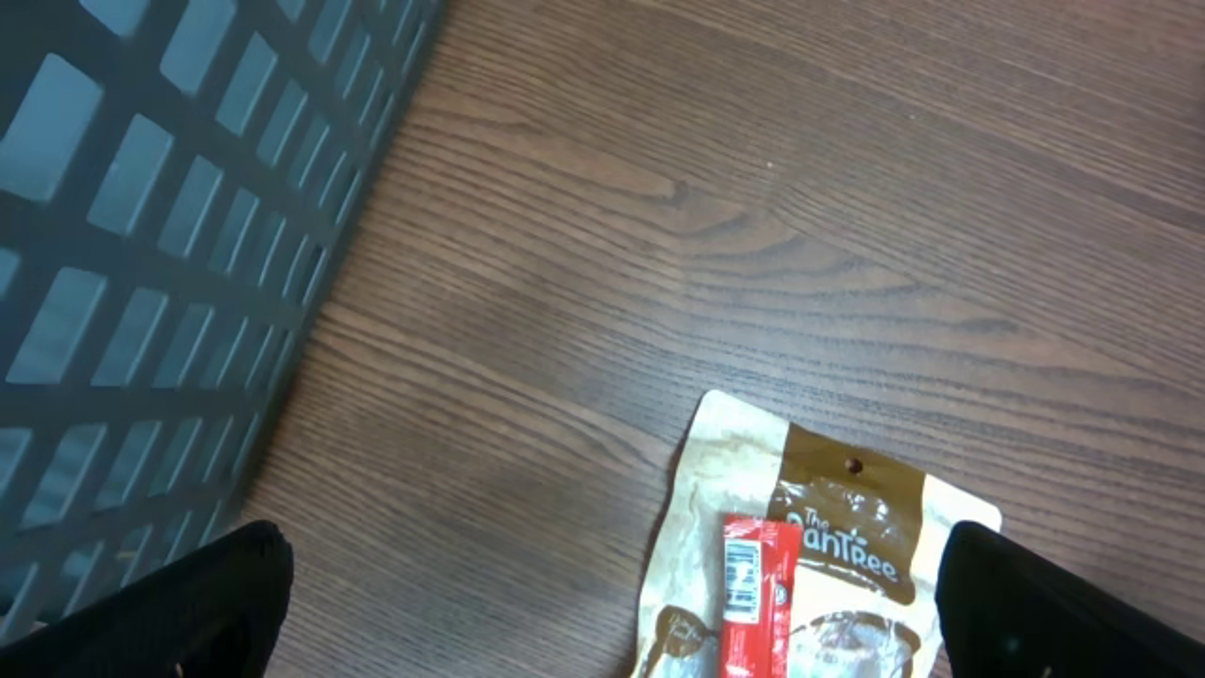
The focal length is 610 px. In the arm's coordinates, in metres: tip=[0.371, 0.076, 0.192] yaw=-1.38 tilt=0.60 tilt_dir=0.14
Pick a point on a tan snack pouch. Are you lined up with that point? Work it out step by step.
Tan snack pouch: pixel (876, 511)
Going straight down, the gripper lands at: (584, 472)
Error right in the image ≈ 0.133 m
Error up in the image ≈ -0.016 m
Image right, in the arm's axes = (cos(yaw), sin(yaw)) = (cos(-1.38), sin(-1.38)) = (0.190, -0.982)
Image up, in the arm's axes = (-sin(yaw), cos(yaw)) = (0.982, 0.190)
Move = error right × image right + error up × image up = 0.133 × (0.190, -0.982) + (-0.016) × (0.982, 0.190) = (0.010, -0.134) m
Goal = tip + move = (0.371, 0.076) + (0.010, -0.134) = (0.381, -0.058) m
Distance to move = √(0.010² + (-0.134)²) = 0.134 m
Lined up (within 0.02 m)? 0.134 ≥ 0.02, so no
